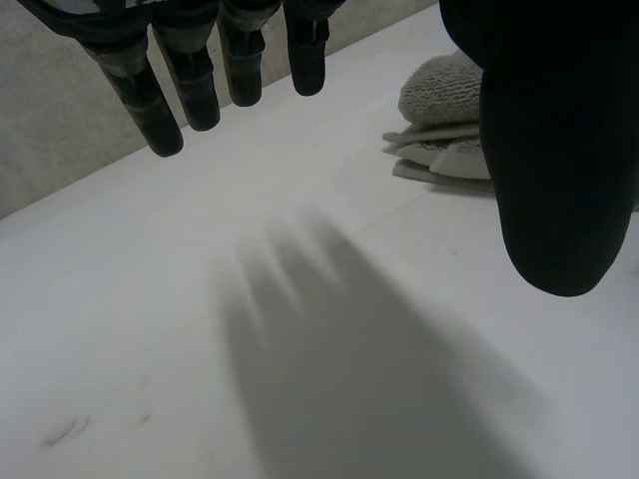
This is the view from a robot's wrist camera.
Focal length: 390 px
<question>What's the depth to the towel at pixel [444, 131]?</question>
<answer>About 25.4 centimeters</answer>
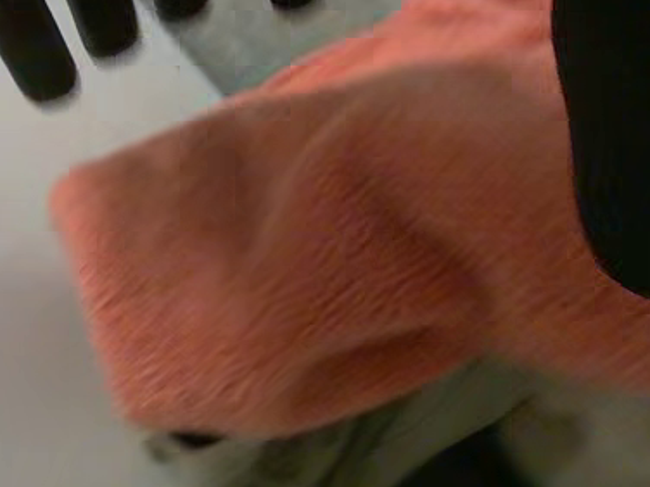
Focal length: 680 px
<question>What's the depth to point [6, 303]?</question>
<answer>About 31.3 centimeters</answer>
